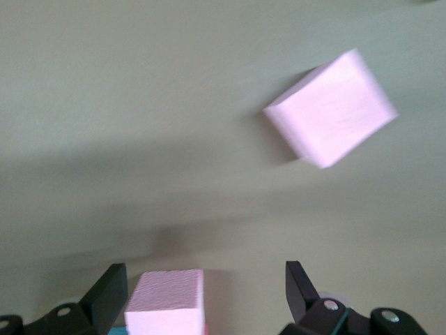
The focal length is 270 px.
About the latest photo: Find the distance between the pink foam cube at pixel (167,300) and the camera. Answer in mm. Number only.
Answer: 226
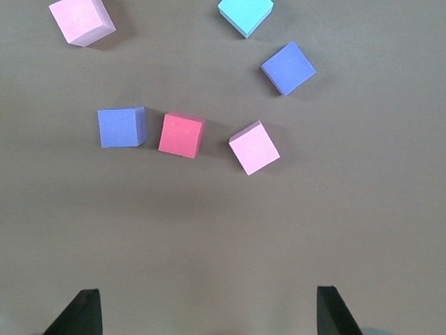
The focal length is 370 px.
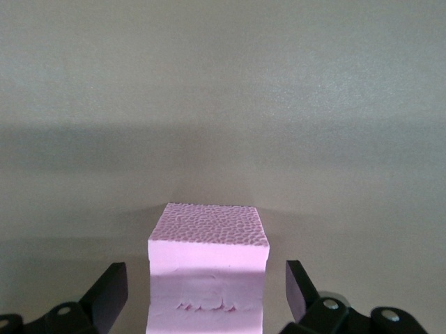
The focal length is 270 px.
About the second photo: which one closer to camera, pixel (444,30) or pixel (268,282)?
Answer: pixel (444,30)
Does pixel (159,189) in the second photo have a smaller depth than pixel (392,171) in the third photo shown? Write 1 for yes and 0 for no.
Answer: 0
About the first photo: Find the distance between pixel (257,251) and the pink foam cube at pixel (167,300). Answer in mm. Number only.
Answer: 100
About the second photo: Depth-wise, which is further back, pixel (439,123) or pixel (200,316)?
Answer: pixel (200,316)
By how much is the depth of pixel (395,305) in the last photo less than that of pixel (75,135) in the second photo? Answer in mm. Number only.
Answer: 451
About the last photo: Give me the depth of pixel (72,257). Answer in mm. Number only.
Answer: 190
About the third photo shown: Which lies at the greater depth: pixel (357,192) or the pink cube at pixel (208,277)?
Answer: pixel (357,192)
